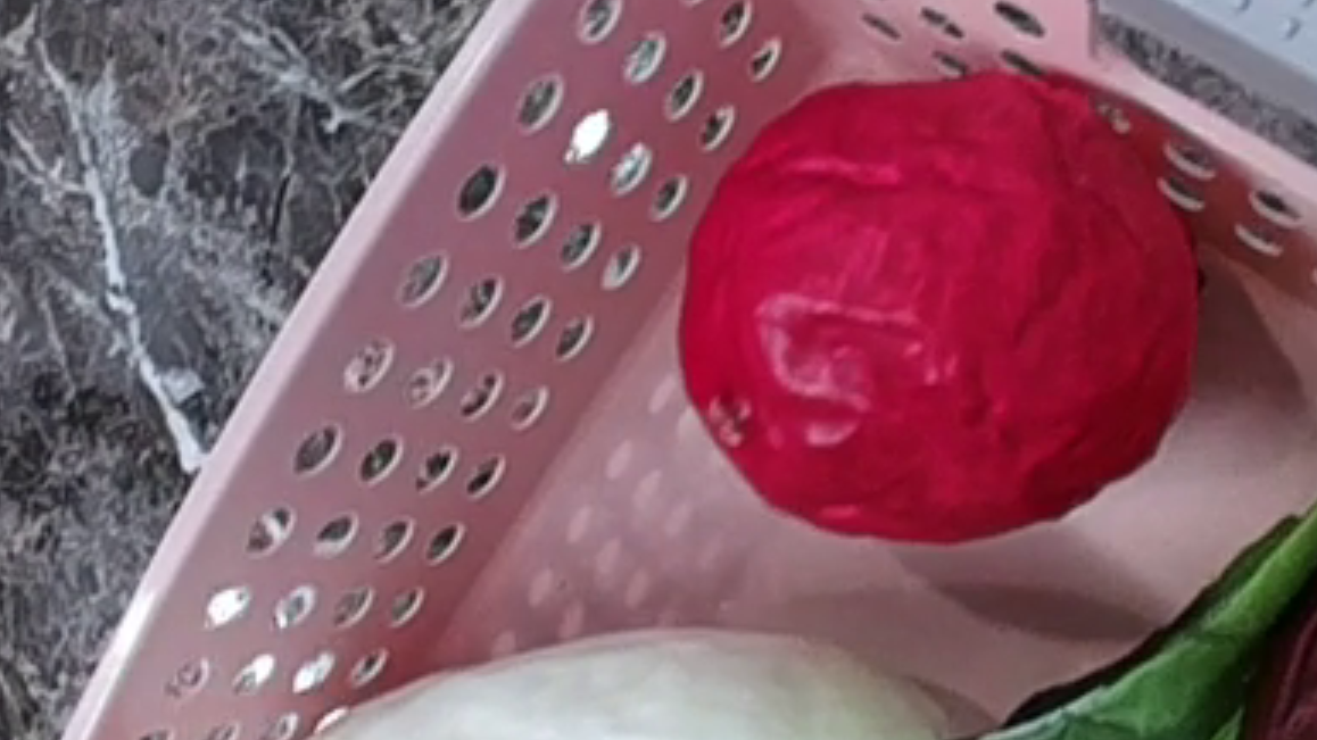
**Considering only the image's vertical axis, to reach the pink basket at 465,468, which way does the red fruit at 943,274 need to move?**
Down.

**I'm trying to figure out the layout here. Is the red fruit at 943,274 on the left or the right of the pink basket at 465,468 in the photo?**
Right.

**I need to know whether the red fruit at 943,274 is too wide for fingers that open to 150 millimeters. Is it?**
No.

